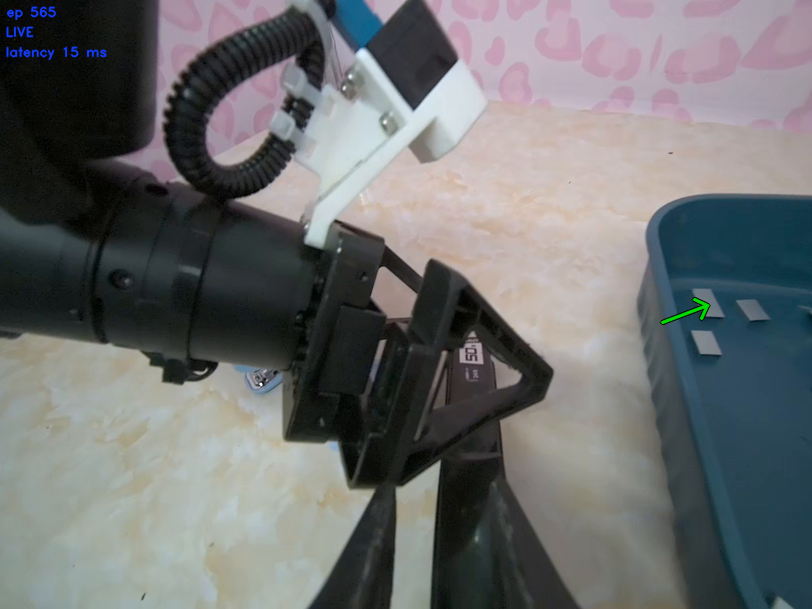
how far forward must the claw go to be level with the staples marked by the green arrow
148mm
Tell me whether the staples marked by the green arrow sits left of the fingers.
no
